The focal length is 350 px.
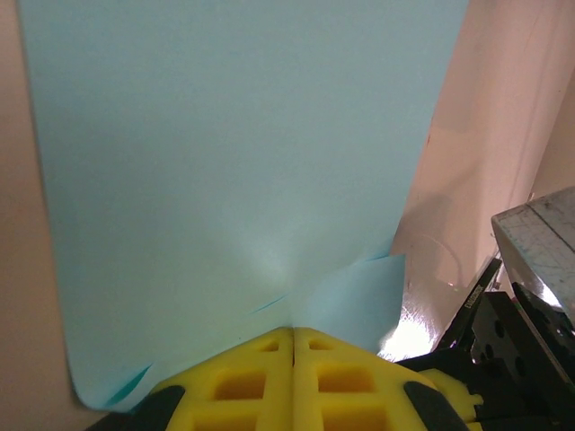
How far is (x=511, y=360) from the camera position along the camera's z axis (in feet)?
0.410

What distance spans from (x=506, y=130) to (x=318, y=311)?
207 millimetres

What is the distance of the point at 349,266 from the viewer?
10.7cm

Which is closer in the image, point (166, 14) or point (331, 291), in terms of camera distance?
point (166, 14)

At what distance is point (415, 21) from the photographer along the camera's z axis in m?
0.091

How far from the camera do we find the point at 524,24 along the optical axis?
0.596ft

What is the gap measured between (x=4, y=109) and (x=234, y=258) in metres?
0.042

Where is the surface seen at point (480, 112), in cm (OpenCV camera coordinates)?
(9.4, -5.0, 17.1)

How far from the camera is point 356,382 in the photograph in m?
0.072

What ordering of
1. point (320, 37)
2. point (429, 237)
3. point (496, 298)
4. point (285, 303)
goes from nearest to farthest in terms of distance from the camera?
point (320, 37) < point (285, 303) < point (496, 298) < point (429, 237)

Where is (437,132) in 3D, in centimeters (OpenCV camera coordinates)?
(5.6, -3.1, 13.3)

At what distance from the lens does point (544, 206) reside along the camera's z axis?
0.295ft

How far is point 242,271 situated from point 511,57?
0.636 feet

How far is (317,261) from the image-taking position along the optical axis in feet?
0.301

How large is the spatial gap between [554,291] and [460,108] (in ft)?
0.304

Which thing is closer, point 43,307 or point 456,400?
point 43,307

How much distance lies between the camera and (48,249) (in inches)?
1.67
